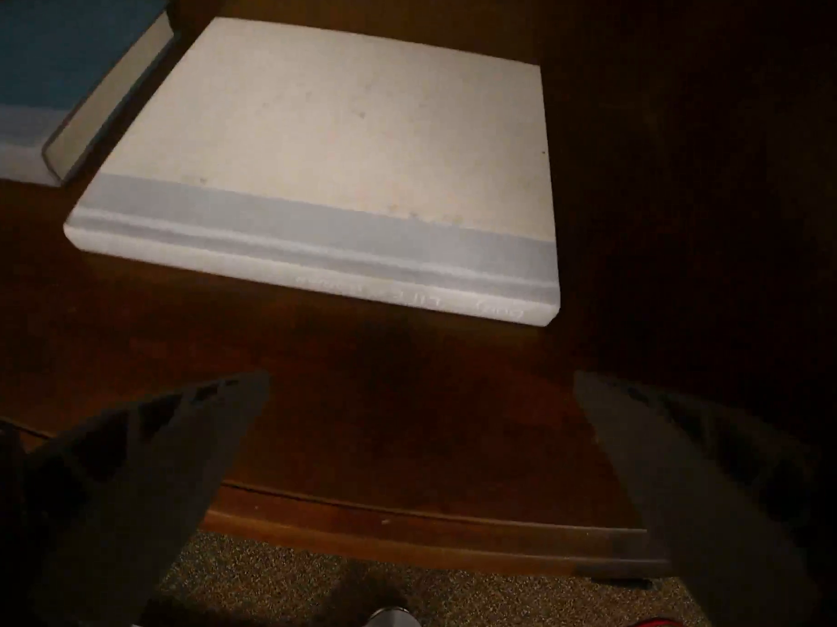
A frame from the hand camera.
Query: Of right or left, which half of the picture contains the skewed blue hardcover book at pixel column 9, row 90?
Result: Left.
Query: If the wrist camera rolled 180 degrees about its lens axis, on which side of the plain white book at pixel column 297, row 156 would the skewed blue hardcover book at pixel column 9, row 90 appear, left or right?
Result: Right.
